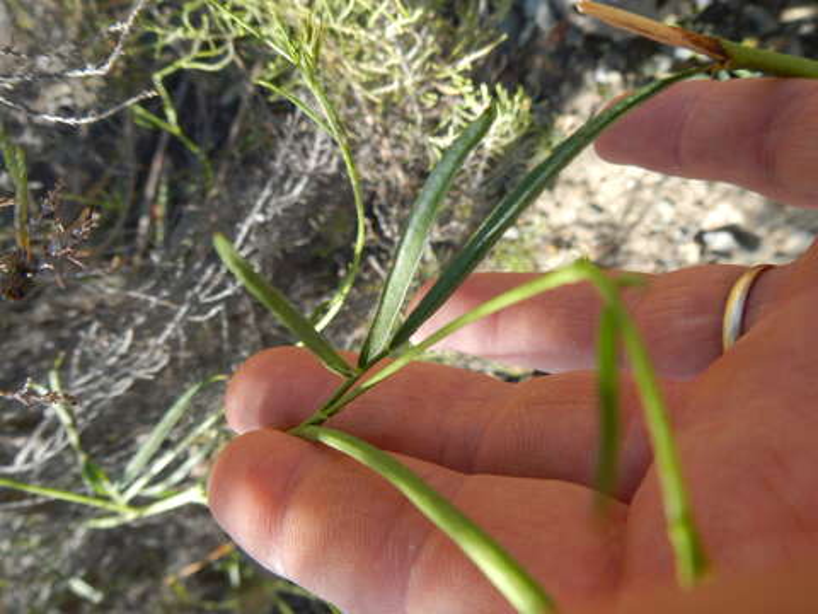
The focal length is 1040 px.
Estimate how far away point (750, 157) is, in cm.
20.2
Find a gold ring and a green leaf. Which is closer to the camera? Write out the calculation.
Gold ring: pixel (738, 304), depth ≈ 20.5 cm
Green leaf: pixel (520, 205), depth ≈ 15.9 cm
Comparison: 15.9 < 20.5
Closer: green leaf
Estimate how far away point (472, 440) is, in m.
0.20
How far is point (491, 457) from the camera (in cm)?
20.1
